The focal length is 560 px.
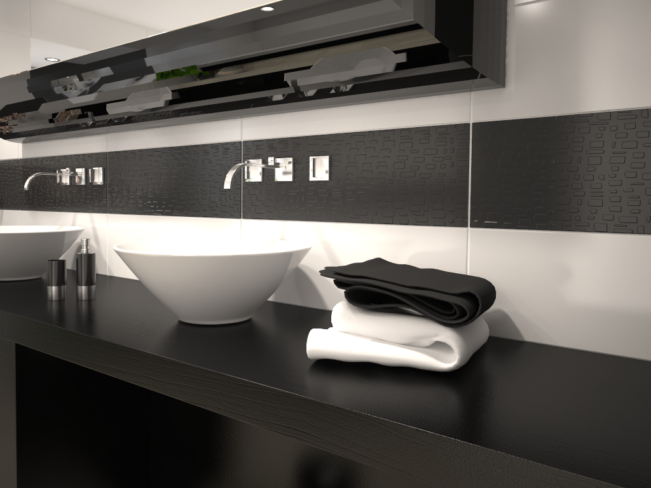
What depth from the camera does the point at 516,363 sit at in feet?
4.00

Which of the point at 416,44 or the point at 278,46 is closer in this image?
the point at 416,44

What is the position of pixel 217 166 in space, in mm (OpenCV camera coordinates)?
(-402, -220, 2087)

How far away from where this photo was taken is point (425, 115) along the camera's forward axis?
1564 millimetres

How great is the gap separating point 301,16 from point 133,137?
3.90 feet

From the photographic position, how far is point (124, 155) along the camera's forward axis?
8.01 ft

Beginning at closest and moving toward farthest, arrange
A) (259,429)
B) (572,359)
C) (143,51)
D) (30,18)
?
1. (572,359)
2. (259,429)
3. (143,51)
4. (30,18)

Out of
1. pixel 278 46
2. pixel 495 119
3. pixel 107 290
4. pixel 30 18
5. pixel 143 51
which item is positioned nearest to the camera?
pixel 495 119

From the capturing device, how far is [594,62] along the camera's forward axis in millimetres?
1301

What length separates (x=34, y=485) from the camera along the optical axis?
175 cm

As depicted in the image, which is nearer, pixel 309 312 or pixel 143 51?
pixel 309 312

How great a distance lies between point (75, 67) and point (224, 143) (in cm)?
69

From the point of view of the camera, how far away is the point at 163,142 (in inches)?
89.7

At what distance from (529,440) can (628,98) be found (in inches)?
32.8

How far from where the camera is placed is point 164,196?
7.48ft

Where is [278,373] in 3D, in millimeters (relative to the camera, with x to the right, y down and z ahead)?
(-95, 296, 1129)

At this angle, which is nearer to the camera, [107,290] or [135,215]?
[107,290]

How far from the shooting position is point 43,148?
2.87 metres

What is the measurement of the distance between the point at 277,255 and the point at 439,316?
19.1 inches

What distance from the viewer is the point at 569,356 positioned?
128cm

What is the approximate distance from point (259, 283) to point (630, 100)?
3.24 ft

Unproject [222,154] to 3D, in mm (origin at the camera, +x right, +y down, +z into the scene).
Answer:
(-377, -262, 2067)

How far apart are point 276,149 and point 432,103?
588 mm
